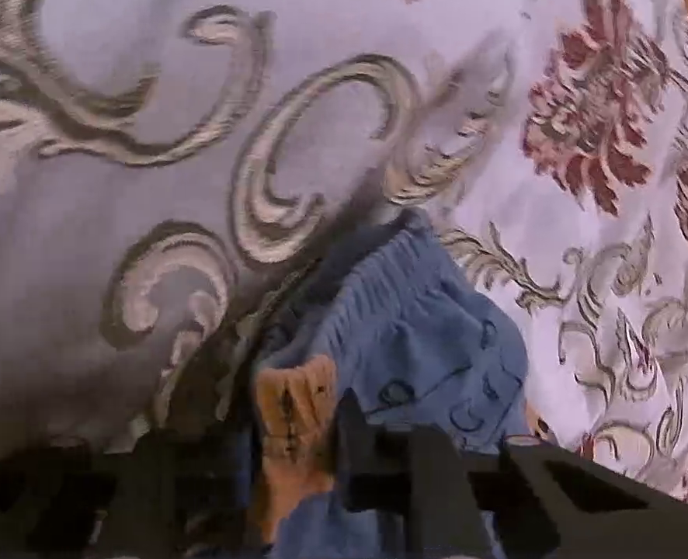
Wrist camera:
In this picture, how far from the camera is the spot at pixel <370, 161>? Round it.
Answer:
approximately 17 cm
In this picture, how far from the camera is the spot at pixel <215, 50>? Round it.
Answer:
approximately 11 cm
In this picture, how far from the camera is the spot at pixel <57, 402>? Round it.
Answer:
approximately 9 cm
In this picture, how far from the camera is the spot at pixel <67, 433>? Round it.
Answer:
approximately 10 cm
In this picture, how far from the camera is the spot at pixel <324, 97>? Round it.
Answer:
approximately 14 cm
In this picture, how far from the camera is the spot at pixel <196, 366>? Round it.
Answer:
approximately 13 cm
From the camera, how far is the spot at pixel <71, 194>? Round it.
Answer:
approximately 9 cm
